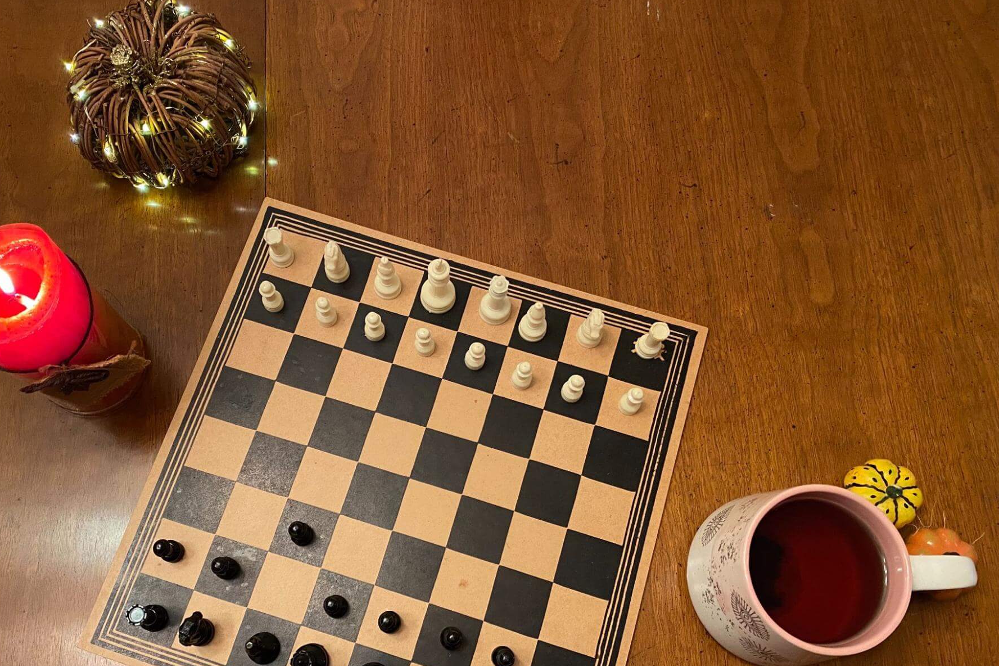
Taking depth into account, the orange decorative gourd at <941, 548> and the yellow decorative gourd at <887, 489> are 4.4 centimetres apart.
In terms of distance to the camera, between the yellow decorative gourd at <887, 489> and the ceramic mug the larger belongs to the yellow decorative gourd.
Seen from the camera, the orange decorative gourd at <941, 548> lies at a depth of 53.0 centimetres.
